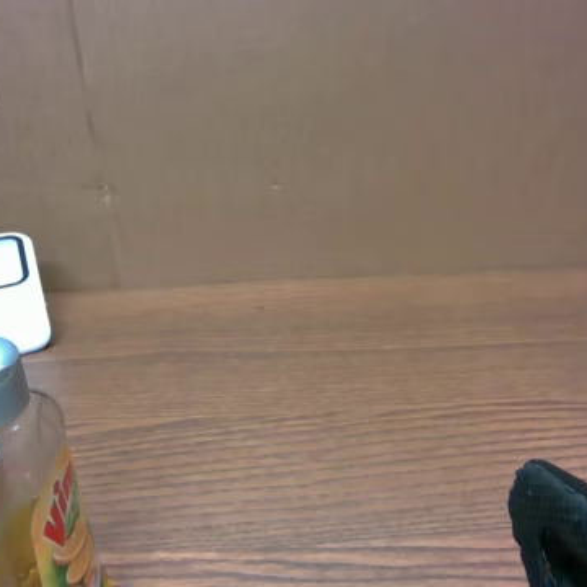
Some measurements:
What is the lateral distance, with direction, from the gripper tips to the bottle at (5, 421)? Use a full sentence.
The lateral move that lines the hand up with the bottle at (5, 421) is 3.6 in left.
